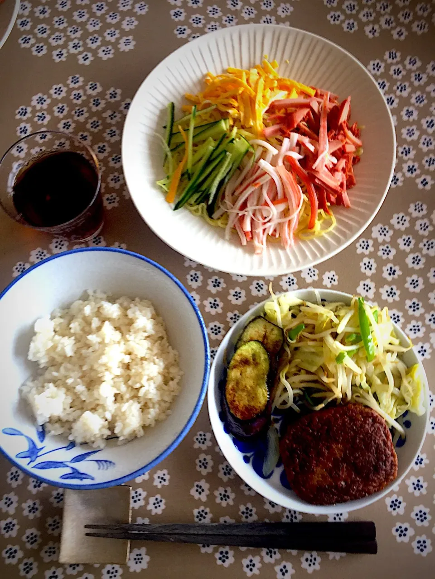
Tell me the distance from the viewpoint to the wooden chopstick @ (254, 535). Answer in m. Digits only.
0.456

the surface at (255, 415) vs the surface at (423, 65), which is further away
surface at (423, 65)

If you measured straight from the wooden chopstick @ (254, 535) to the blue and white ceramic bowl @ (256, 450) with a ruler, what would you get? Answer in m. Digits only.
0.062

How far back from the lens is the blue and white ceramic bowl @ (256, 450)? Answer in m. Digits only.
0.475

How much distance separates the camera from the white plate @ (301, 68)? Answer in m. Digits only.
0.534

